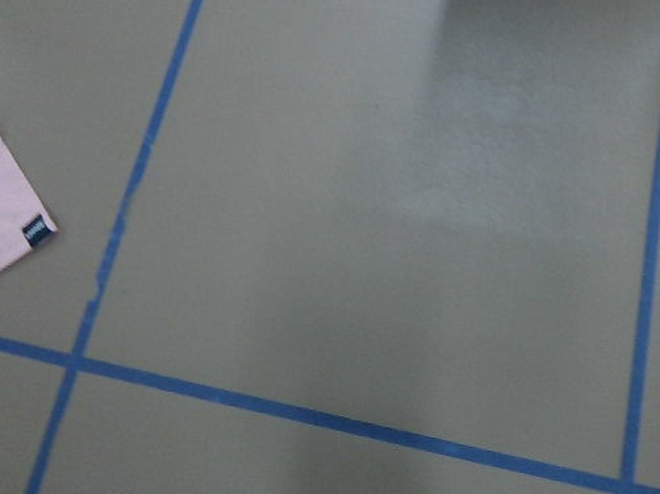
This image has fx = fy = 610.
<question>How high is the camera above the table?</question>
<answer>The lens's height over the table is 45.1 centimeters.</answer>
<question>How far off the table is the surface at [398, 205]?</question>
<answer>The surface at [398, 205] is 0.0 centimeters above the table.</answer>
